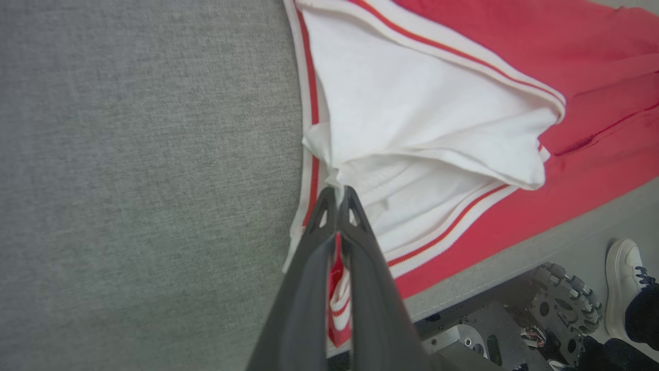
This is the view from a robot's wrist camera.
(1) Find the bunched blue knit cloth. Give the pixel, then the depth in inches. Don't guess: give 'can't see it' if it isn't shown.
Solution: can't see it
(2) Is a white cloth visible?
Solution: Yes.
(3) Quick one: depth of point (411, 196), in inches? Tell me briefly.
Solution: It's 5.2 inches away.
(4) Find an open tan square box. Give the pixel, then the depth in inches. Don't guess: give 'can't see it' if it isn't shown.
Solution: can't see it
